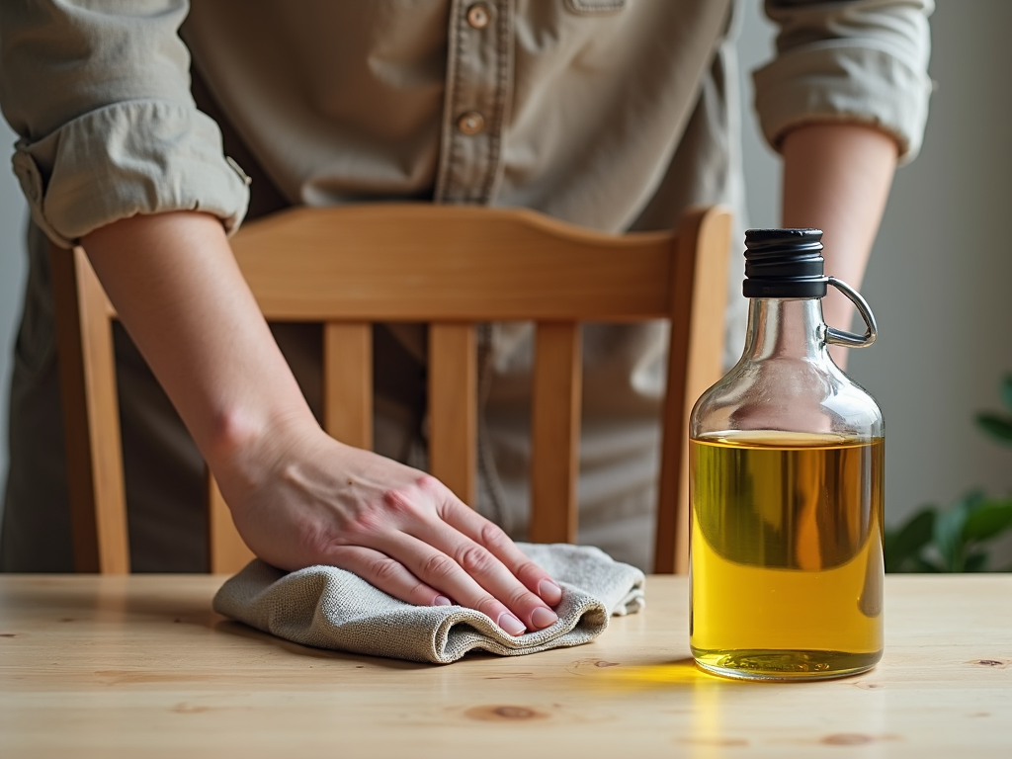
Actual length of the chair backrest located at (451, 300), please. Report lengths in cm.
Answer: 46.5
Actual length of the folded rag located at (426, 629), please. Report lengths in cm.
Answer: 21.2
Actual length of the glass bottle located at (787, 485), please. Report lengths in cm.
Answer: 20.1
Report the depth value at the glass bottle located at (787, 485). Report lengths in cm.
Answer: 79.6
